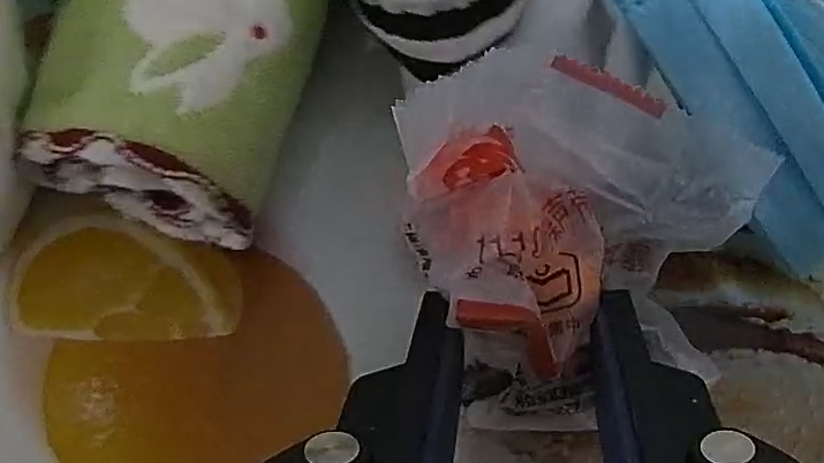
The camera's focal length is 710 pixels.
Operator: Could you work out how the green towel at pixel (x=173, y=71) must move to reach the light-blue cloth at pixel (x=749, y=46), in terms of the camera's left/right, up/down and forward/back?
A. left by 10.8 cm, up by 0.5 cm, forward by 0.7 cm
B. right by 10.8 cm, up by 0.5 cm, forward by 0.7 cm
Robot: B. right by 10.8 cm, up by 0.5 cm, forward by 0.7 cm
Operator: Does the plastic packet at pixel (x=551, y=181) have a width below 2.2 cm?
A. Yes
B. No
Robot: B. No
Operator: To end up at the plastic packet, should the light-blue cloth at pixel (x=749, y=46) be nudged left or right?
A. left
B. right
Robot: A. left
Operator: Toward the plastic packet, does the green towel at pixel (x=173, y=71) need to move up or down in the image?
A. down
B. up
Robot: A. down
